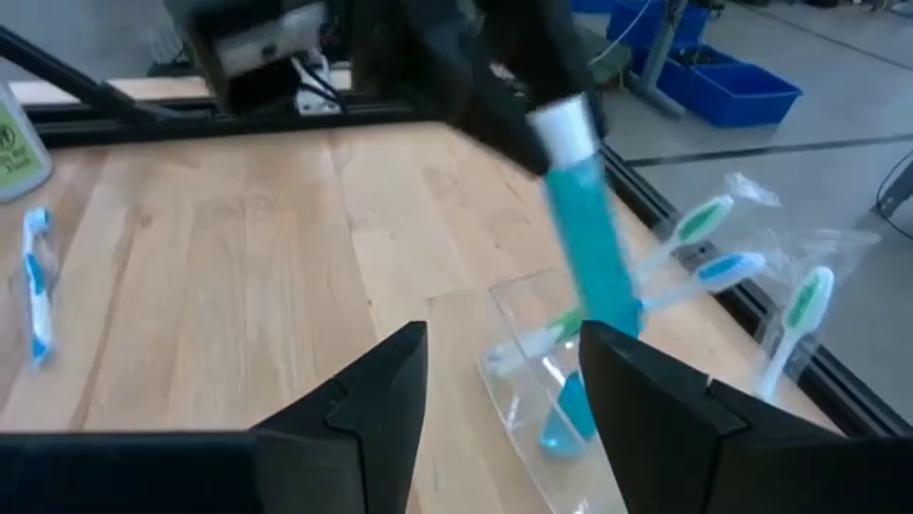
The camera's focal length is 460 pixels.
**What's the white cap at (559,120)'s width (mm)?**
18 mm

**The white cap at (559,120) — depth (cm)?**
15.5 cm

